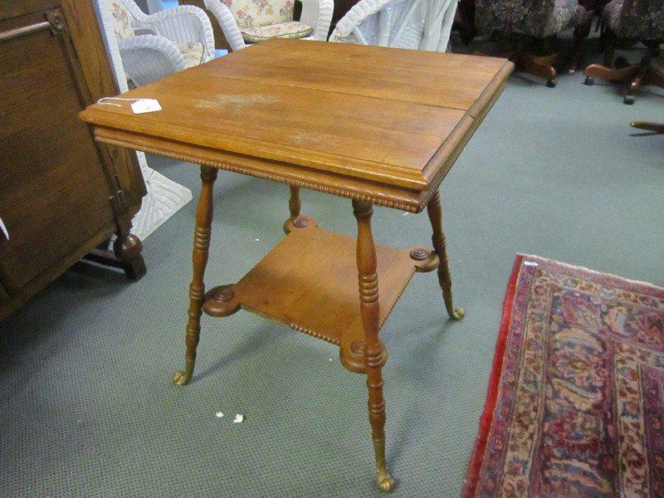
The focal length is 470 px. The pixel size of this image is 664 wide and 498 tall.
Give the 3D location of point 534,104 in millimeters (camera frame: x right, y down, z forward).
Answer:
(1265, -898, 2904)

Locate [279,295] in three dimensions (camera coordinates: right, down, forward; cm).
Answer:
(-13, 11, 111)

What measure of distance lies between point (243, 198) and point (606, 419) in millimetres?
1526

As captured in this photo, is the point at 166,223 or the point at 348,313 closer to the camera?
the point at 348,313

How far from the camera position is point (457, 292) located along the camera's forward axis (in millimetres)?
1486

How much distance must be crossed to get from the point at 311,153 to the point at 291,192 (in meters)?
0.77

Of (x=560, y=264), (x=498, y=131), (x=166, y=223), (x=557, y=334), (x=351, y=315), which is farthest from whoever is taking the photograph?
(x=498, y=131)

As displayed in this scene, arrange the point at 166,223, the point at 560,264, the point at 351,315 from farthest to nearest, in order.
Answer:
the point at 166,223 > the point at 560,264 > the point at 351,315

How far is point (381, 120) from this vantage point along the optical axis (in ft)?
2.54

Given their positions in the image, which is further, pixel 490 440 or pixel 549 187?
pixel 549 187

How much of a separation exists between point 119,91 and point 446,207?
127cm

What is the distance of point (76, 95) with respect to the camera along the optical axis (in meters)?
1.19

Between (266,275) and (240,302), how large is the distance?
0.40 feet

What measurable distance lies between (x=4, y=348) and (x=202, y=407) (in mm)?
651

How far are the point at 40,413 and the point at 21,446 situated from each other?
0.30 ft

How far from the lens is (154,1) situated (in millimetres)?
3871

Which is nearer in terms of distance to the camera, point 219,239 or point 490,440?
point 490,440

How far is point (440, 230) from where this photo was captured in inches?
45.8

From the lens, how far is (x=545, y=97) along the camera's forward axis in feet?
9.87

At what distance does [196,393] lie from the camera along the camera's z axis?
1203mm

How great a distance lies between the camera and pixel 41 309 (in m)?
1.47

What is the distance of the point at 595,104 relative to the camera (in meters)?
2.85

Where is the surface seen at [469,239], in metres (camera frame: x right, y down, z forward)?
(0.51, -0.04, 1.73)
